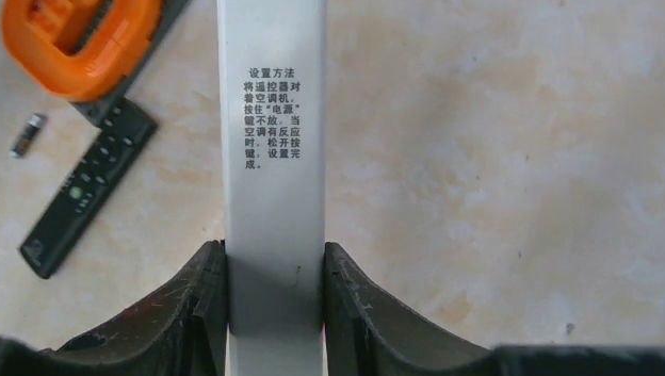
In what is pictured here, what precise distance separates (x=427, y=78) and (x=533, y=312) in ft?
0.48

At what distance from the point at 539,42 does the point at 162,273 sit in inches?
11.20

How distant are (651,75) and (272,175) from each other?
236mm

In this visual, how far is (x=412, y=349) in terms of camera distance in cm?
7.1

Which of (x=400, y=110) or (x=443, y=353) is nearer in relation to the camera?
(x=443, y=353)

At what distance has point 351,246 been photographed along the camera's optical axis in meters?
0.29

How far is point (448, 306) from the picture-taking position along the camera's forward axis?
27.0cm

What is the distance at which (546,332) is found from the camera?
25.6cm

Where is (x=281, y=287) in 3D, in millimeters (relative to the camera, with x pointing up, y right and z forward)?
(-28, -15, 131)

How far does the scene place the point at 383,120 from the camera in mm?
293

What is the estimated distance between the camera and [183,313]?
0.09 m

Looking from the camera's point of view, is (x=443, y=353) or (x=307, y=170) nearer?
(x=443, y=353)

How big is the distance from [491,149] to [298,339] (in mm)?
185

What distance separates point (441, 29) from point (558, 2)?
2.55 inches

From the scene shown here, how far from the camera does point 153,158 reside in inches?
13.18

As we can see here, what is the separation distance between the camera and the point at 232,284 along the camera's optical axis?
130mm

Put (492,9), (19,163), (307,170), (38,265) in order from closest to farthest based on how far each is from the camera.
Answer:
(307,170) → (492,9) → (38,265) → (19,163)

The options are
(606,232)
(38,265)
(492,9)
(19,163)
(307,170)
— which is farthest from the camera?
(19,163)

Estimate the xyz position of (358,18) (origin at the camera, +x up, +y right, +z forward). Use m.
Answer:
(0.111, 0.016, 0.306)

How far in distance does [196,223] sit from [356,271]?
0.738 feet

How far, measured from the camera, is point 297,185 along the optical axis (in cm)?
12.6

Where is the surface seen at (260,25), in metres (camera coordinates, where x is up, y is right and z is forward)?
(0.042, -0.019, 0.117)
